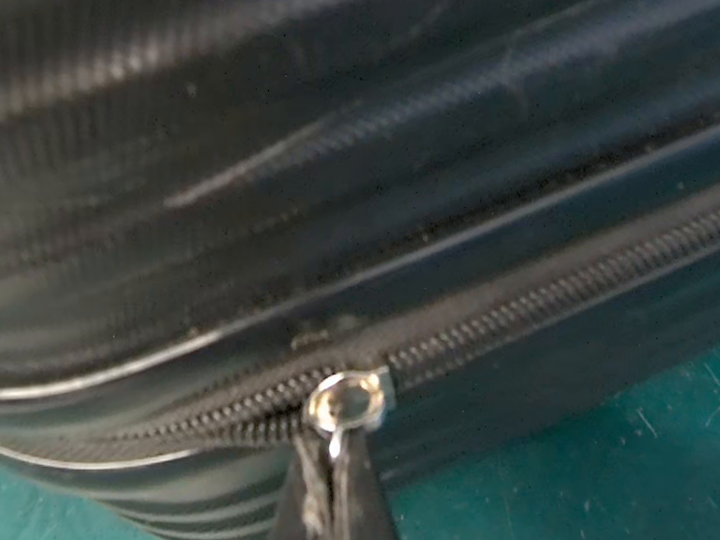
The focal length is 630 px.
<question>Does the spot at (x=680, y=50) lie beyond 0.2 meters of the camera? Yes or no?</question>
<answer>No</answer>
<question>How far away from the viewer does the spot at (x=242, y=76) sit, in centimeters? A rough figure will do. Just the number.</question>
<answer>6</answer>
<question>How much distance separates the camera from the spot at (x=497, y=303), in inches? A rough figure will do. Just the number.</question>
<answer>4</answer>
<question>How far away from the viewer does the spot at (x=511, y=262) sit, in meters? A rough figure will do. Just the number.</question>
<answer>0.10</answer>
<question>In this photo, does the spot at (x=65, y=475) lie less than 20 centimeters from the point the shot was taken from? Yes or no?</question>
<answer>Yes</answer>
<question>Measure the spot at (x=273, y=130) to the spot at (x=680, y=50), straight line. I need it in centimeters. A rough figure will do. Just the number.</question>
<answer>5</answer>
